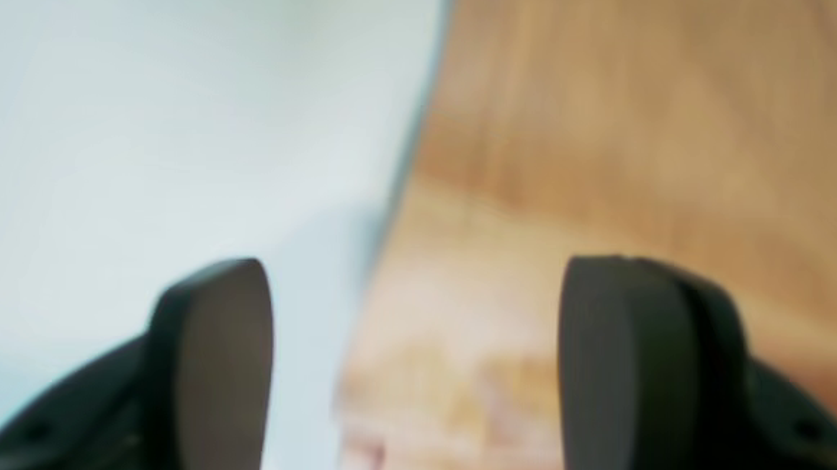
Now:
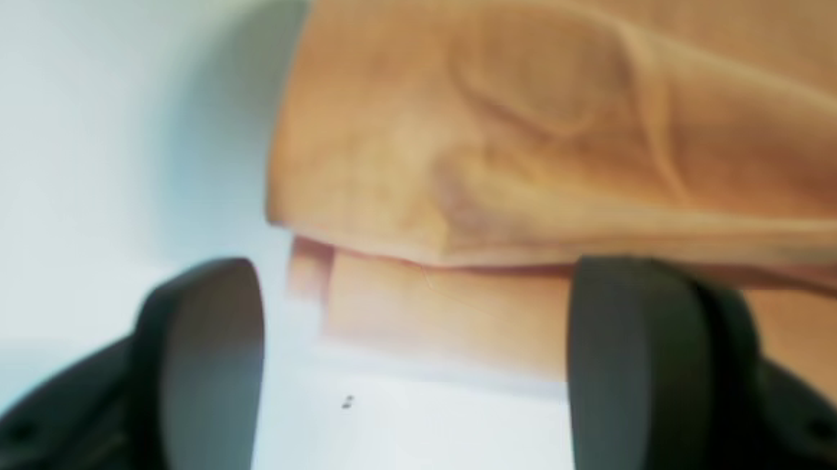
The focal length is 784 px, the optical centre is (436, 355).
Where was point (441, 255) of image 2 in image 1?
[481, 449]
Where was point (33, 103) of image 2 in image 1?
[129, 292]
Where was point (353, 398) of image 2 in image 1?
out of view
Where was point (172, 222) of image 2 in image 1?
hidden
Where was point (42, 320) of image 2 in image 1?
out of view
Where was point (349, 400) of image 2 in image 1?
out of view
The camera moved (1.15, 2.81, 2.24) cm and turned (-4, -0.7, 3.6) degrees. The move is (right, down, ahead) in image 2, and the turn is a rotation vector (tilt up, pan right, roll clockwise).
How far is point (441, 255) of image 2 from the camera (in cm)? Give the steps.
Same point in image 1: (481, 449)
Lens distortion: small
Without the rotation = (481, 449) rotated by (4, 0.7, -3.6) degrees = (494, 391)
Disparity in y = 391 - 255 = 136 px
Pixels from centre = 391 - 355 = 36 px
Depth = (focal length * move down - pixels from centre * move ahead) / disparity = (784 * 2.81 - 36 * 2.24) / 136 = (2203.04 - 80.64) / 136 = 2122.4 / 136 = 15.6 cm
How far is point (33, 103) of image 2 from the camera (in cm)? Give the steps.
Same point in image 1: (129, 292)
Lens distortion: small
Without the rotation = (129, 292) rotated by (4, 0.7, -3.6) degrees = (133, 256)
Disparity in y = 256 - 103 = 153 px
Pixels from centre = 256 - 355 = -99 px
Depth = (focal length * move down - pixels from centre * move ahead) / disparity = (784 * 2.81 - (-99) * 2.24) / 153 = (2203.04 - (-221.76)) / 153 = 2424.8 / 153 = 15.8 cm
